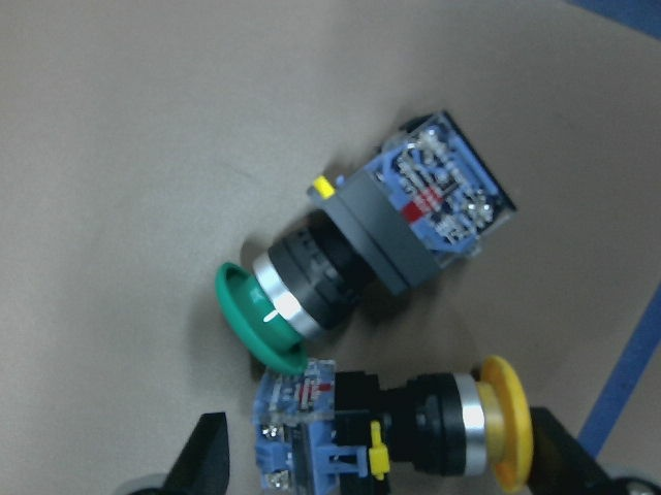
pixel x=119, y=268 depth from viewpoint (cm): 16.0
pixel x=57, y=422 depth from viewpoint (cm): 17.2
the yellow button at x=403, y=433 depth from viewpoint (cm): 13.2
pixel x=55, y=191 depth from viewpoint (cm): 15.6
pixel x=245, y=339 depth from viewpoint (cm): 12.7
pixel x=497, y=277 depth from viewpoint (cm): 15.8
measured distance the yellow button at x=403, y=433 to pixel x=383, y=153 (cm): 7.6
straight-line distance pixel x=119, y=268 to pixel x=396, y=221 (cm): 9.6
